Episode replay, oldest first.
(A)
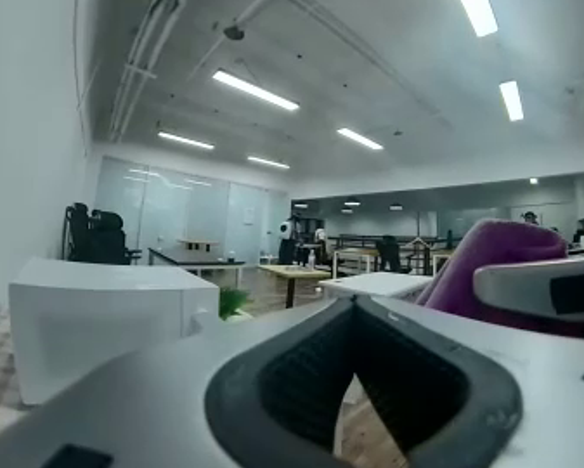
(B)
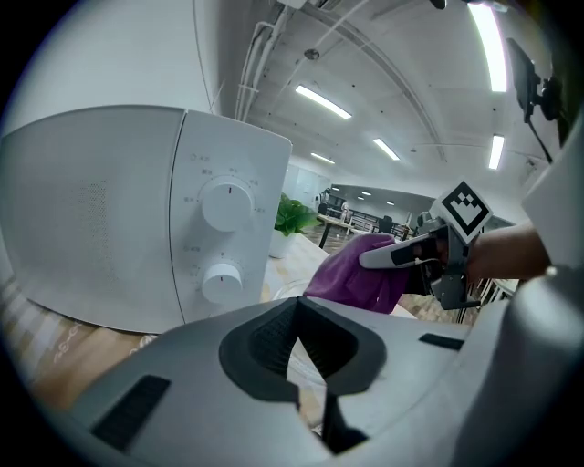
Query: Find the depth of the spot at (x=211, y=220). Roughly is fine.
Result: Approximately 0.1 m.
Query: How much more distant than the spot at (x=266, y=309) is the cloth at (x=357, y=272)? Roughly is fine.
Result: 0.1 m behind.
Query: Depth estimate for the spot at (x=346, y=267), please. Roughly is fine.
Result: It's roughly 0.2 m from the lens.
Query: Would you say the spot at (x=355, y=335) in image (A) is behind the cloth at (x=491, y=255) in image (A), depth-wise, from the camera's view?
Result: Nope.
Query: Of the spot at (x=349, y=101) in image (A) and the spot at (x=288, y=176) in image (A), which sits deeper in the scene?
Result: I'd go with the spot at (x=288, y=176) in image (A).
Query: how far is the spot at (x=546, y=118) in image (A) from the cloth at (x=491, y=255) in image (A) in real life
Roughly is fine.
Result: Looks like 5.1 m.
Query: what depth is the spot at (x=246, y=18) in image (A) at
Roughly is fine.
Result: It's 2.5 m away.
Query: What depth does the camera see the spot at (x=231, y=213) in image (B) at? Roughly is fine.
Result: It's about 0.1 m away.
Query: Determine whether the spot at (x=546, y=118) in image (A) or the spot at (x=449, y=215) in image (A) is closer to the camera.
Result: The spot at (x=546, y=118) in image (A) is closer.
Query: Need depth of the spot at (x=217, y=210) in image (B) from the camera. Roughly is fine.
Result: Approximately 0.1 m.
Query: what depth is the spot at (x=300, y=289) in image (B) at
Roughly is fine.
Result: I'd estimate 0.3 m.
